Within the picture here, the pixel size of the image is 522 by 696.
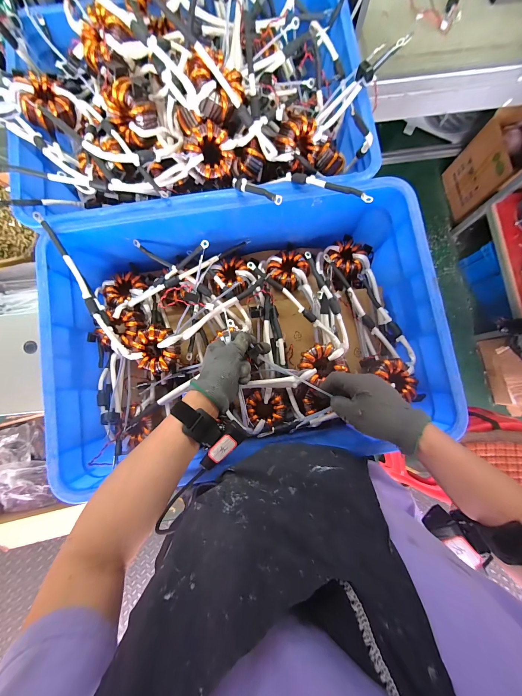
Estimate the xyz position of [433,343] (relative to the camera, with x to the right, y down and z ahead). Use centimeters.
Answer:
(27.4, -0.7, 41.6)

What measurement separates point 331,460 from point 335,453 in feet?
0.048

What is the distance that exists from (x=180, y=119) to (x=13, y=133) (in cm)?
28.6

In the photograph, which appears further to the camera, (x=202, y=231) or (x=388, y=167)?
(x=388, y=167)

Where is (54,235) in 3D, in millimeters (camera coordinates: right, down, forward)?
(-330, -180, 419)

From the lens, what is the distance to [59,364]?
1.344 feet

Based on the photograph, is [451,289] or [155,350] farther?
[451,289]

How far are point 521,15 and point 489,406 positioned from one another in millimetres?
1542

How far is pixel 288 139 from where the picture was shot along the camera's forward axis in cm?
43.5

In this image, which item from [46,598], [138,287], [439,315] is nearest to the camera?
[46,598]

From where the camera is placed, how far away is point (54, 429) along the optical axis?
0.381m

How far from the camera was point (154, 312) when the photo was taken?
0.496m

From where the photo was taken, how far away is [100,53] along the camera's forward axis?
0.394 m

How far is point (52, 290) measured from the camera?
1.380 ft

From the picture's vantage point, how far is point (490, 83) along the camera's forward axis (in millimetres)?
722

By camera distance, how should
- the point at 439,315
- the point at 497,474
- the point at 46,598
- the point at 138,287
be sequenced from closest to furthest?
the point at 46,598
the point at 497,474
the point at 439,315
the point at 138,287

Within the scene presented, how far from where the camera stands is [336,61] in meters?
0.455

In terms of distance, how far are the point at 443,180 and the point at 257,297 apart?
67.23 inches

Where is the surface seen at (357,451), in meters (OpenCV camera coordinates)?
(0.142, 0.151, 0.385)

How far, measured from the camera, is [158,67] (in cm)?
37.8

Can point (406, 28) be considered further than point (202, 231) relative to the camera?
Yes

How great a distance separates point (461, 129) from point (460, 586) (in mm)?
2180

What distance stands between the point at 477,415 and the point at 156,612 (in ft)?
3.721
